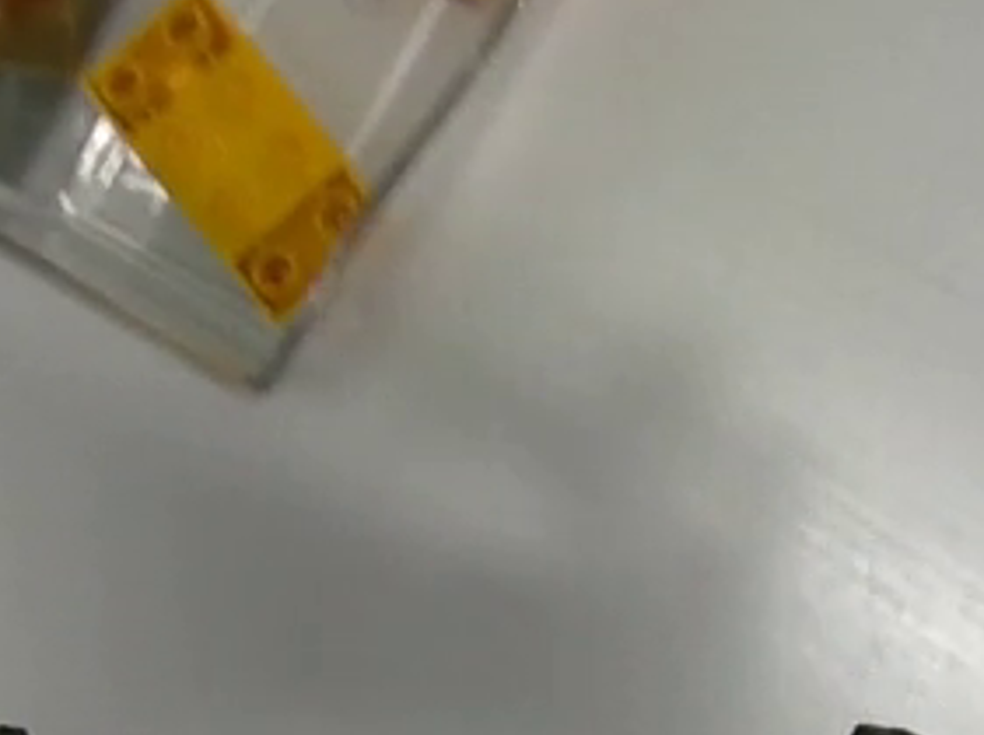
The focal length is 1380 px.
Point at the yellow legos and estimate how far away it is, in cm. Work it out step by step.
Location: (229, 138)
Edges: (137, 32), (328, 260)
Apparent span = √((328 − 137)² + (260 − 32)²) = 297 px
Actual span ≈ 5.9 cm
Distance from the camera = focal length × actual span ÷ apparent span = 1380 × 5.9 ÷ 297 = 27.4 cm
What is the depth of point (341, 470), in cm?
29.3
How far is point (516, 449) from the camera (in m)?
0.29
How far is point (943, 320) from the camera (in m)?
0.28
